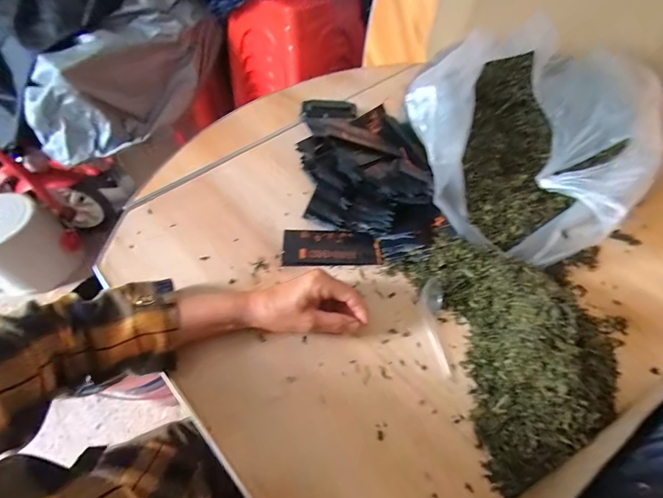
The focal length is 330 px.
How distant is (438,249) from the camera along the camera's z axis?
403 mm

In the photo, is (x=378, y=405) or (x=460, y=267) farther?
(x=460, y=267)

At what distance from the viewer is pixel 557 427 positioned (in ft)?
0.948

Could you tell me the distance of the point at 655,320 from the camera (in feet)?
1.291

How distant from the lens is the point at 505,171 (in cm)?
51.3

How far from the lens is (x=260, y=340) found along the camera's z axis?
0.373 metres

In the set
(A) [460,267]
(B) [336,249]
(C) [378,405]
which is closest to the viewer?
(C) [378,405]

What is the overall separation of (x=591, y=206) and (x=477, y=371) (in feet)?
0.898

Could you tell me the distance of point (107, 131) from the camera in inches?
36.64

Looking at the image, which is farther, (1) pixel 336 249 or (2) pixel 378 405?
(1) pixel 336 249

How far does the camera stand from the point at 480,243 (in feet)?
1.316

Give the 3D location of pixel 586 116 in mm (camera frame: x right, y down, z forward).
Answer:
(354, -185, 455)

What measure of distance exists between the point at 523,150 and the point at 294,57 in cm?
76.6

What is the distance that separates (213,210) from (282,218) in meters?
0.103

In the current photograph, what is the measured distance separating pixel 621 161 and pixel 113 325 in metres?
0.590

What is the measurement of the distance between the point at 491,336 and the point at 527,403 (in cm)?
7.4

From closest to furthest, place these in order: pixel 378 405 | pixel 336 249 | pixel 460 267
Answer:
1. pixel 378 405
2. pixel 460 267
3. pixel 336 249

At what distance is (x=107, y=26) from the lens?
902mm

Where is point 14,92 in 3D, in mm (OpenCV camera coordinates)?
(-986, -486, 1014)

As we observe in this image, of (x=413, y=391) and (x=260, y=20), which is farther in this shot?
(x=260, y=20)

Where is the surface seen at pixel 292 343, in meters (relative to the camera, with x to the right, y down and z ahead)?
(-0.044, 0.107, 0.371)

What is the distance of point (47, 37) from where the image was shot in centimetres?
97.7

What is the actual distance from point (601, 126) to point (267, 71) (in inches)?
37.25
